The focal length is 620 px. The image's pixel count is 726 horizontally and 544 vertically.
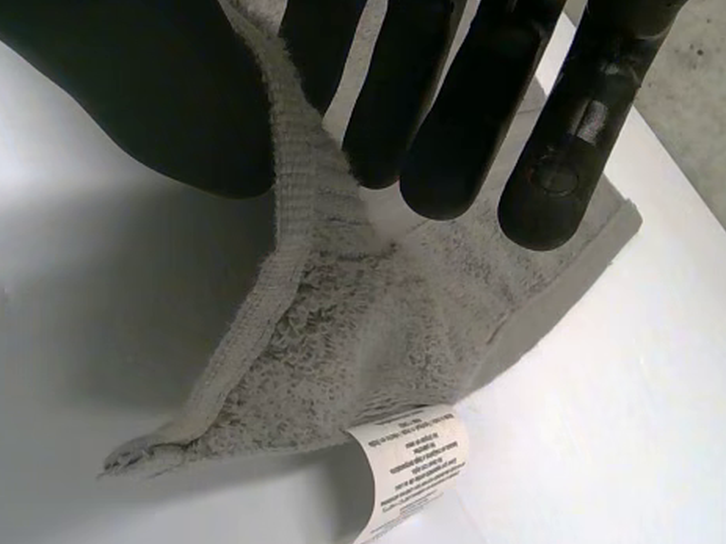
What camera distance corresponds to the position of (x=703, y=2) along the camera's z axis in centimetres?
57.9

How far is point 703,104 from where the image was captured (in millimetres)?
603

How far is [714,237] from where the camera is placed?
0.591m

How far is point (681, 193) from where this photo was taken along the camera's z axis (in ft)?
1.950

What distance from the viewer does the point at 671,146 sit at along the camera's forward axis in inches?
24.74

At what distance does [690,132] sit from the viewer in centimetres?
61.7

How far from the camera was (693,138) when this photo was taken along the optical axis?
2.021ft

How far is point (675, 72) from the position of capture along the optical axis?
2.003ft

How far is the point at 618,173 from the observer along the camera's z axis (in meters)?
0.535
